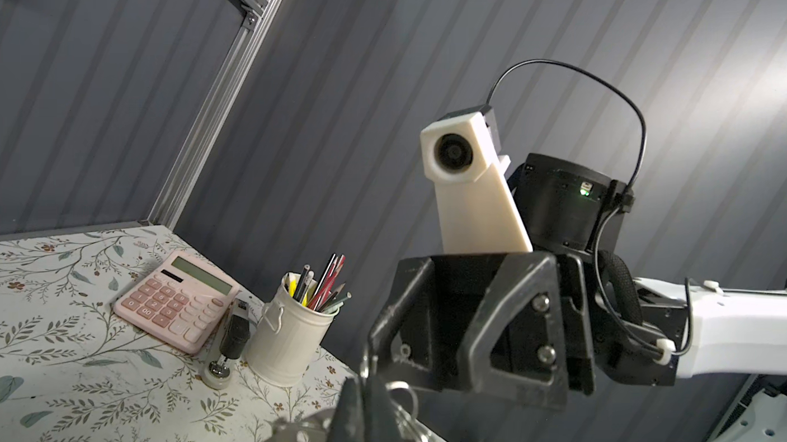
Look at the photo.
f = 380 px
The pink calculator measures 0.12 meters across.
